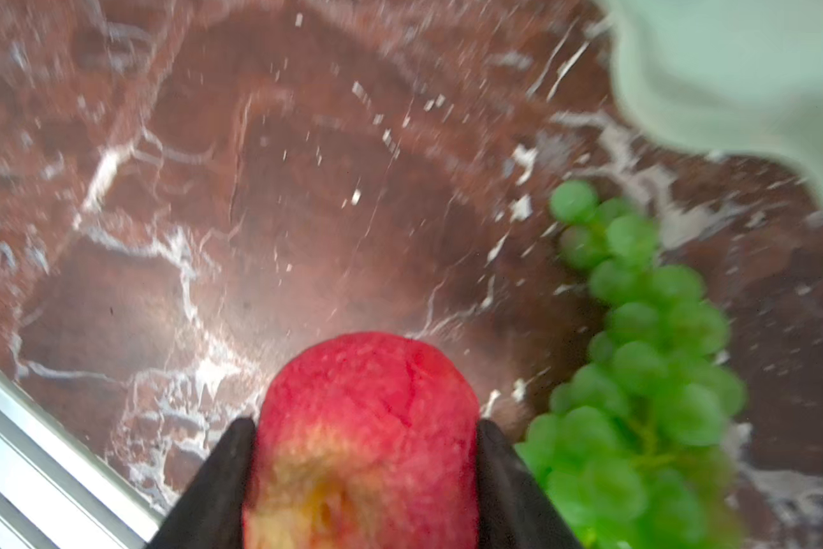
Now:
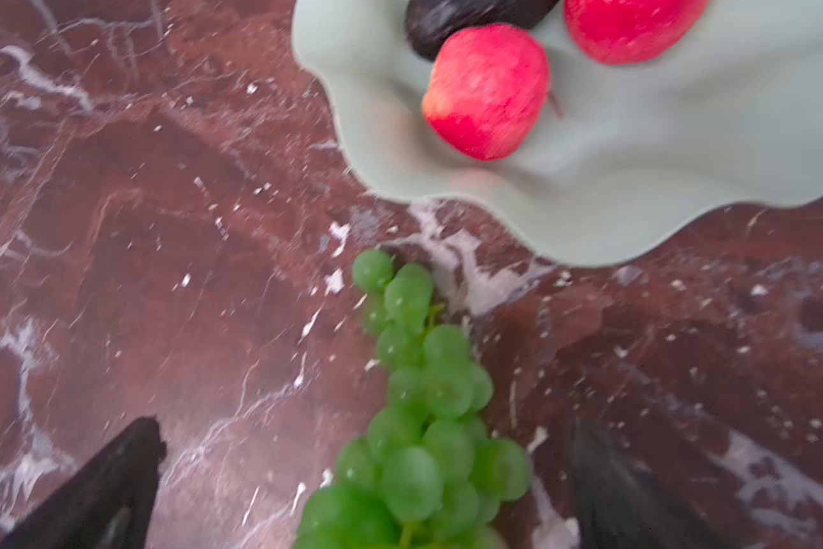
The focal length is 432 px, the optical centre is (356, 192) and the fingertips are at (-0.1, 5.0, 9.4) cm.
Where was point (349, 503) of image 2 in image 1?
[611, 426]
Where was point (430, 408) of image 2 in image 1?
[674, 344]
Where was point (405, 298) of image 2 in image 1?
[635, 237]
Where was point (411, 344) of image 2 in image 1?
[638, 281]
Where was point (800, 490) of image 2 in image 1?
out of view
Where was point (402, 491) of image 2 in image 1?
[687, 420]
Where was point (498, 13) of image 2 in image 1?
out of view
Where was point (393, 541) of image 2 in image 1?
[638, 451]
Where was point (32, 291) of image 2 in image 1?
[176, 199]
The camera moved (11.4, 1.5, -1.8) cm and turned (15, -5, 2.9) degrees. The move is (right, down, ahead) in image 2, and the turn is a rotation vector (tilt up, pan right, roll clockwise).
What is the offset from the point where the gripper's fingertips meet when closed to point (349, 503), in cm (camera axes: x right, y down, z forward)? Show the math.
Match in image 1: (611, 426)
Lens distortion: small
Corrected for the turn = (611, 426) rotated by (-15, 5, -2.9) degrees = (747, 606)
Shift in x = 747 − 349 = 398 px
Pixels from centre = 747 − 356 = 391 px
Depth = (focal length × move right − pixels from centre × move ahead) / shift = (432 × 11.4 − 391 × (-1.8)) / 398 = (4924.8 − (-703.8)) / 398 = 5628.6 / 398 = 14.1 cm
Right of the camera ≈ -0.2 cm
Down from the camera ≈ 9.5 cm
Offset = (right, down, depth) − fingertips = (-0.2, 9.5, 14.1) − (-0.1, 5.0, 9.4) = (-0.1, 4.5, 4.7) cm
Would the fingertips close on that exact spot? no
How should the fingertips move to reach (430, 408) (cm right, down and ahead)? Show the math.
Match in image 1: (674, 344)
Lens distortion: small
Corrected for the turn = (674, 344) rotated by (-15, 5, -2.9) degrees = (802, 485)
Shift in x = 802 − 430 = 372 px
Pixels from centre = 802 − 356 = 446 px
Depth = (focal length × move right − pixels from centre × move ahead) / shift = (432 × 11.4 − 446 × (-1.8)) / 372 = (4924.8 − (-802.8)) / 372 = 5727.6 / 372 = 15.4 cm
Right of the camera ≈ 2.7 cm
Down from the camera ≈ 7.2 cm
Offset = (right, down, depth) − fingertips = (2.7, 7.2, 15.4) − (-0.1, 5.0, 9.4) = (2.8, 2.2, 6.0) cm
Would the fingertips close on that exact spot? no
